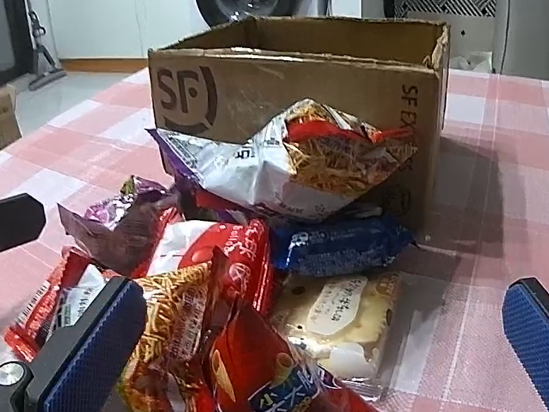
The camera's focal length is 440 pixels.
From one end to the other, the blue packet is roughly 0.088 metres.
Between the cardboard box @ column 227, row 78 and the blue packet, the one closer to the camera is the blue packet.
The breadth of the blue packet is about 0.033 metres.
